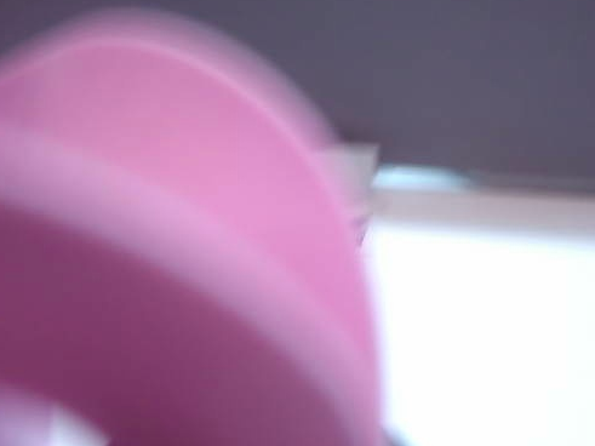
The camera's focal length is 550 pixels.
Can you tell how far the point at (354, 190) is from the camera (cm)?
About 54.5 cm
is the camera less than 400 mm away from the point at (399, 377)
Yes
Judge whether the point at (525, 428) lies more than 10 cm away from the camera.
Yes
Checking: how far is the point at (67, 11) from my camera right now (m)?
About 0.548 m
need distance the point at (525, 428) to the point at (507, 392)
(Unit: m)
About 0.026 m
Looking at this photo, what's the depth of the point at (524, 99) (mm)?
About 494 mm
